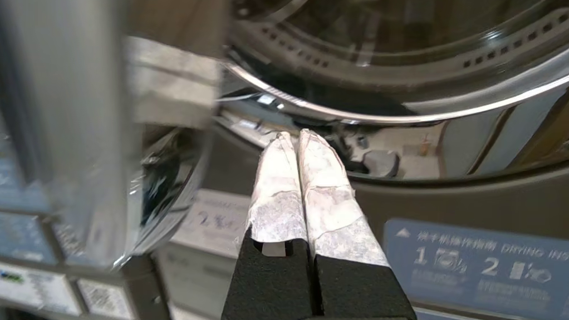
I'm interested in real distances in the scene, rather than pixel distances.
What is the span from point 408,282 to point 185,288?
0.303 m

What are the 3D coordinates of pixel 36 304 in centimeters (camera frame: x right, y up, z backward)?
(-49.2, -28.6, -69.1)

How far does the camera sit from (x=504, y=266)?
13.02 inches

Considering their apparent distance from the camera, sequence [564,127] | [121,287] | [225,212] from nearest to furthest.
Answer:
[564,127] → [225,212] → [121,287]

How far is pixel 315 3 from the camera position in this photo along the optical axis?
290 millimetres

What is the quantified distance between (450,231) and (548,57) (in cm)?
15.7

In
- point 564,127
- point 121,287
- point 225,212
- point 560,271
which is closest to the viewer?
point 564,127

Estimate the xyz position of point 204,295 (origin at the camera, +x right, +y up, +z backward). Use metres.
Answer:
(-0.111, -0.186, -0.494)

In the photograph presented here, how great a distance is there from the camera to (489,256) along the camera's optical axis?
13.01 inches

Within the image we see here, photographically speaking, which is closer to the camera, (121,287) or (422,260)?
(422,260)

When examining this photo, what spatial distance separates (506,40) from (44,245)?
70.1 cm

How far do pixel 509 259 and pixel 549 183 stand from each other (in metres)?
0.079

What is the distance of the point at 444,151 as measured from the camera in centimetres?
29.8

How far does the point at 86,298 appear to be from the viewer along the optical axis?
2.117 ft

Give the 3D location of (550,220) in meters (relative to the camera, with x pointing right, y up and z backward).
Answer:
(0.215, -0.049, -0.302)

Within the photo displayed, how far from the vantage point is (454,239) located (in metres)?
0.333

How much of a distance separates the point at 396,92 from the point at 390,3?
6.8cm

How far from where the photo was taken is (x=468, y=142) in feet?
0.949

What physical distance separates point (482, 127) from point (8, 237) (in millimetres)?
738

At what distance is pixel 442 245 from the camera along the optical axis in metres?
0.339

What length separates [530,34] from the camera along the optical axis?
26.3 centimetres

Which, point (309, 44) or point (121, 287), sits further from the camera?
point (121, 287)
